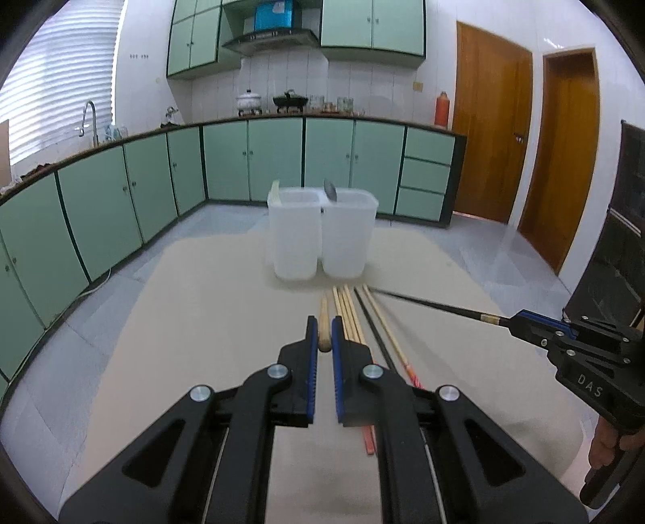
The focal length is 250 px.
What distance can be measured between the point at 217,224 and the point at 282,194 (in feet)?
5.22

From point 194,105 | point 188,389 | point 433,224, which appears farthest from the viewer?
point 194,105

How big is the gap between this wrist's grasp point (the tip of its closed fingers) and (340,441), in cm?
13.2

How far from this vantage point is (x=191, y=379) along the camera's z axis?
21.8 centimetres

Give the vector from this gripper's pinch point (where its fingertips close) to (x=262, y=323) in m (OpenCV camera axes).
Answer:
(-0.077, 0.040, 0.168)

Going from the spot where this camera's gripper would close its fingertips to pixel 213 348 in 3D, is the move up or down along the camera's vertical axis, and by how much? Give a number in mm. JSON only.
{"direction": "down", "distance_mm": 63}

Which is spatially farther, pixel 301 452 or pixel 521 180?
pixel 521 180

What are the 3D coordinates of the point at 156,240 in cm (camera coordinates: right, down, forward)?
(-123.6, -17.8, 152.1)

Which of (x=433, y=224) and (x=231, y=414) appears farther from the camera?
(x=433, y=224)

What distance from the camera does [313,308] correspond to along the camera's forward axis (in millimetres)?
326

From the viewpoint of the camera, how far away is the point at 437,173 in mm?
1620

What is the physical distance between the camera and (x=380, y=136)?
1.57 meters

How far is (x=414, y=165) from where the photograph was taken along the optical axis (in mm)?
1634

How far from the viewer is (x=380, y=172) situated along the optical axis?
5.626 ft

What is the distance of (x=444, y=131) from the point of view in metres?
1.44

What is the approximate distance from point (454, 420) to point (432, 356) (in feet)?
0.77

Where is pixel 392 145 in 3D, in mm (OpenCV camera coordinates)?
(492, -852, 1585)

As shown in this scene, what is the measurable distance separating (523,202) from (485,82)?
4.222ft

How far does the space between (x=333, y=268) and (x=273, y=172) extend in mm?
1726

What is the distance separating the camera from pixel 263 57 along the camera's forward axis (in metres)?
1.75

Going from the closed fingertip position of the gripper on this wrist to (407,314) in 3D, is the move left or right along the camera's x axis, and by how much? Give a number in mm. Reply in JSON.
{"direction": "right", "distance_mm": 115}

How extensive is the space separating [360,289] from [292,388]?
11.69 inches

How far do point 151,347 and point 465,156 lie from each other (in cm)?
259.2

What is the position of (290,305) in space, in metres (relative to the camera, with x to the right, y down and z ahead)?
(-0.046, 0.055, 0.329)

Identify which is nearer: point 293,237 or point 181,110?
point 293,237

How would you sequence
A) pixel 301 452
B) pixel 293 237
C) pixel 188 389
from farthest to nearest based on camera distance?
pixel 293 237
pixel 188 389
pixel 301 452

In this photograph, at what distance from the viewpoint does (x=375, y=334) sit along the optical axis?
289mm
